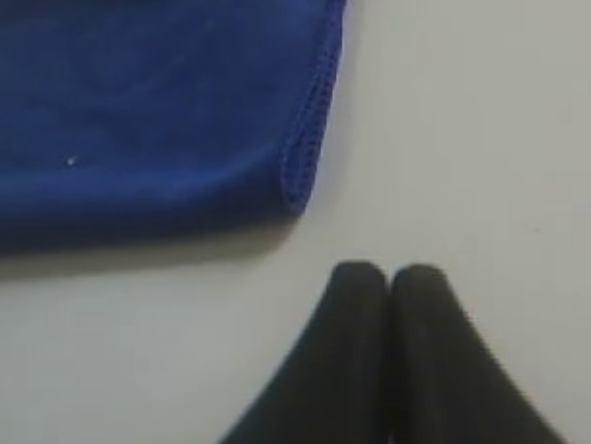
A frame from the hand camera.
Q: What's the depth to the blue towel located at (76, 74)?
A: approx. 42.3 cm
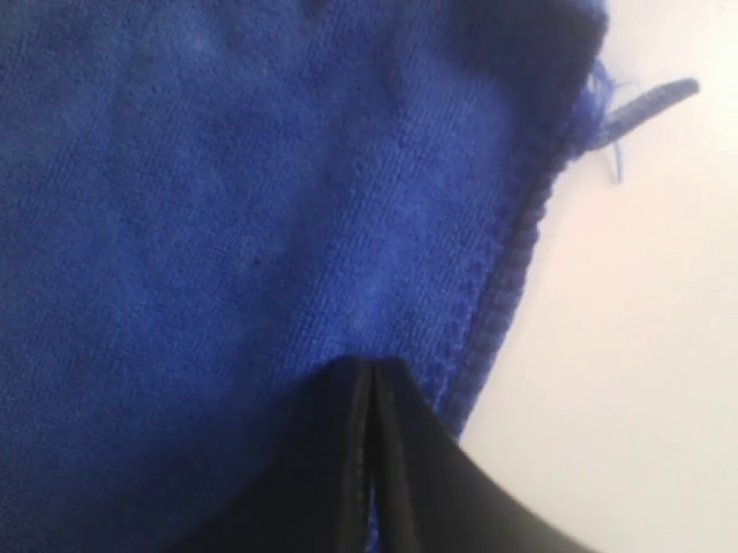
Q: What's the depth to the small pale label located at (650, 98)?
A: approx. 12.3 cm
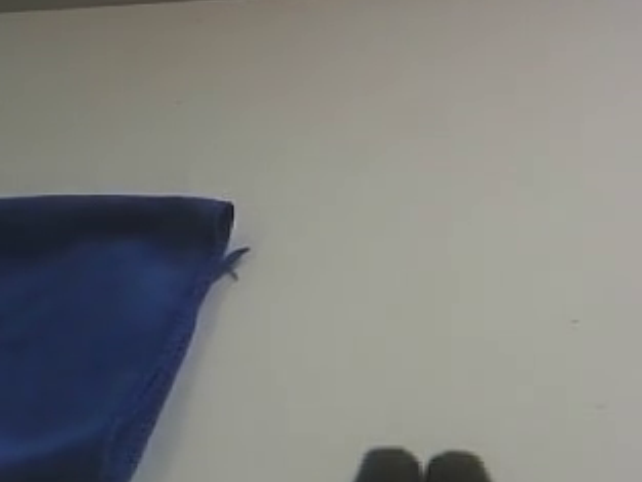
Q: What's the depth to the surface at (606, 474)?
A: approx. 31.9 cm
